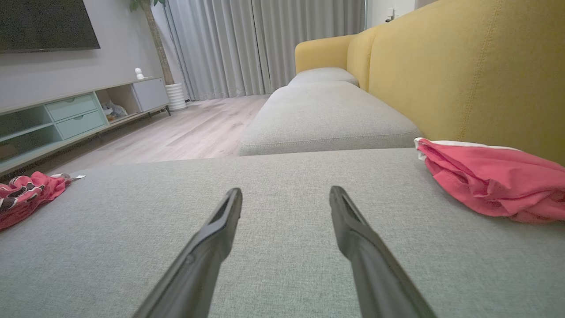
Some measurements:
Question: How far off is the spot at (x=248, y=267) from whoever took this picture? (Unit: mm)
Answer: 209

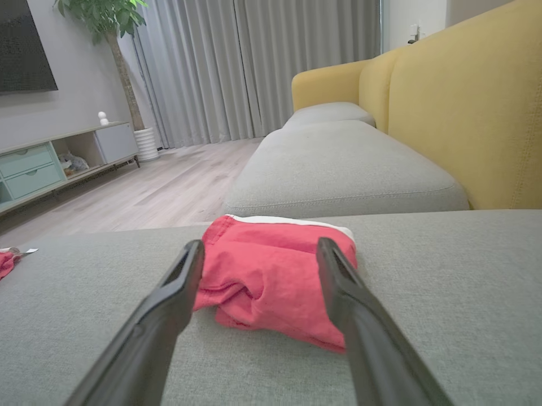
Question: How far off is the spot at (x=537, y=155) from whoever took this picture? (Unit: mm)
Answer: 486

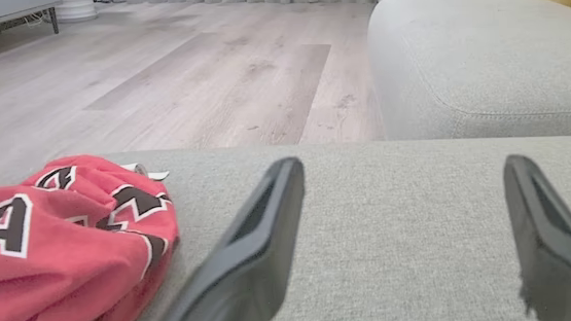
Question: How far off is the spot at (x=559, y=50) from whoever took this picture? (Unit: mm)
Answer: 759

